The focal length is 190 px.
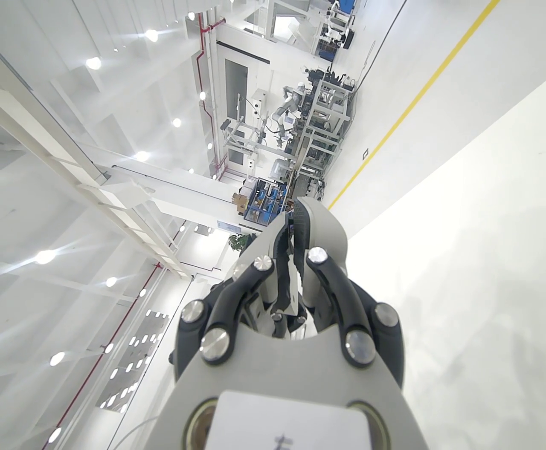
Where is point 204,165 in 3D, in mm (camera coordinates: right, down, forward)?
(-4094, -2153, 9112)

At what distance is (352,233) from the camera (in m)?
2.150

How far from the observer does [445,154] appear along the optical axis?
122.9 cm

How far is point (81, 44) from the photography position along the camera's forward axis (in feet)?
14.965

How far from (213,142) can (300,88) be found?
6770 millimetres

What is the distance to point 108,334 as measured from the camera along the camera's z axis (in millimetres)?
7230

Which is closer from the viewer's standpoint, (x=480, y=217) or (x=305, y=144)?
(x=480, y=217)

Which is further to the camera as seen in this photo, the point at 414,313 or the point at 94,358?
the point at 94,358

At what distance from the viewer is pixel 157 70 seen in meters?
6.671

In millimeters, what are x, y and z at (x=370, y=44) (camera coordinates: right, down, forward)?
(1731, -3570, 4070)

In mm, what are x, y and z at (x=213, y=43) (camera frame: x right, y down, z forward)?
(-3285, -7193, 8159)

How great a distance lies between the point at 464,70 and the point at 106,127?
27.799 ft

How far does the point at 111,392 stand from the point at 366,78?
11373 mm

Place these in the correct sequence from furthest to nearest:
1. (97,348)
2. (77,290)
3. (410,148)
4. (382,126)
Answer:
(97,348) > (77,290) > (382,126) > (410,148)

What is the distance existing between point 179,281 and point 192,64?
361.51 inches

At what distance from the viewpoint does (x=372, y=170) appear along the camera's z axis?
7.081ft

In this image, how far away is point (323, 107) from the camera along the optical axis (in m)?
3.569

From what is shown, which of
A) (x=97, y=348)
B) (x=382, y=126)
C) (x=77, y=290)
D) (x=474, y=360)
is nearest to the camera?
(x=474, y=360)

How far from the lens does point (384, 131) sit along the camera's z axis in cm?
216.9

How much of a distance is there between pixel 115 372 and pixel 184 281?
3276 mm

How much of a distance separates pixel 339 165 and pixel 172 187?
208.40 inches

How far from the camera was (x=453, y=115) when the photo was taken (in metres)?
1.267

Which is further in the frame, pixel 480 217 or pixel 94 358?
pixel 94 358
